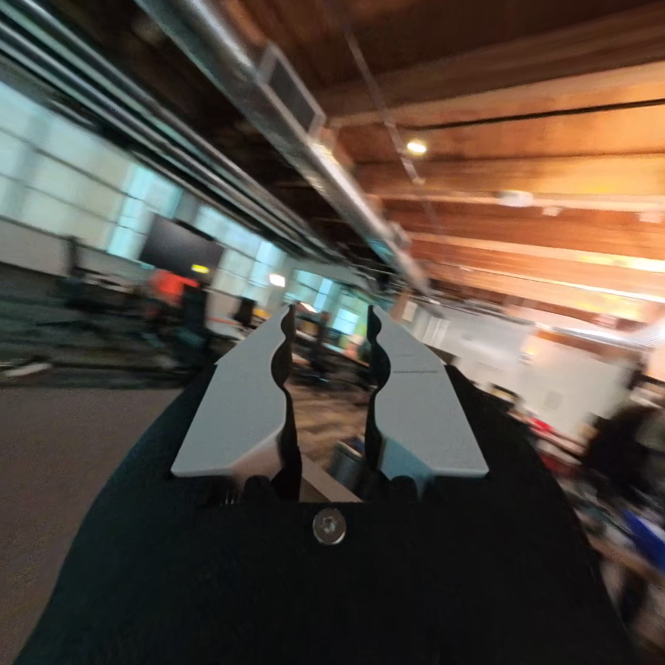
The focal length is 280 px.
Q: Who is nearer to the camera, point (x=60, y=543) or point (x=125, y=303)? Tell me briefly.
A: Closer: point (x=60, y=543)
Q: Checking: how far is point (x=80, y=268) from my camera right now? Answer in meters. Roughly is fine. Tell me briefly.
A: Close to 2.7 meters.
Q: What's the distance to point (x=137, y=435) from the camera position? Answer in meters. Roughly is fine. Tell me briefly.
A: About 0.4 meters from the camera.
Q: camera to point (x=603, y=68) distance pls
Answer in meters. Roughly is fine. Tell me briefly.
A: 1.7 meters from the camera.
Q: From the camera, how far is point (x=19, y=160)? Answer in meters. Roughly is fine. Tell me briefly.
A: Roughly 4.8 meters.
